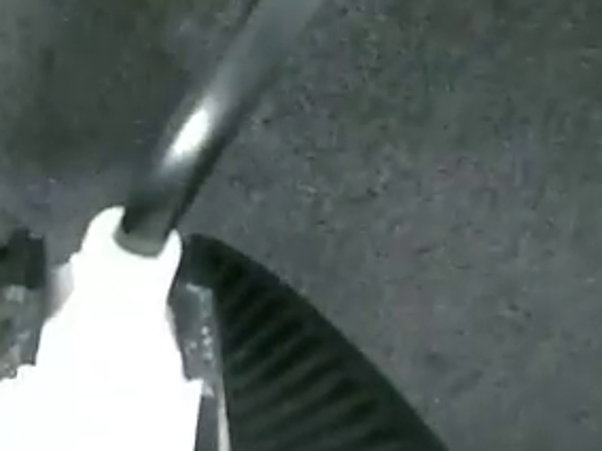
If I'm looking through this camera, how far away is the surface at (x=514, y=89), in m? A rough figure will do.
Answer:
0.17 meters
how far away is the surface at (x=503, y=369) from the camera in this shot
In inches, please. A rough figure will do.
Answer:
8 inches
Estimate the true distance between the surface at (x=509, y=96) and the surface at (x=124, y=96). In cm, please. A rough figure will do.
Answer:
6 centimeters
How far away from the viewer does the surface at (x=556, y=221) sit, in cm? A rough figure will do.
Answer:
18 centimeters
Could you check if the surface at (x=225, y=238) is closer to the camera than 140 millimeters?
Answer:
no
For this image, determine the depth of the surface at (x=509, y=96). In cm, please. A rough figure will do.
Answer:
17 centimeters
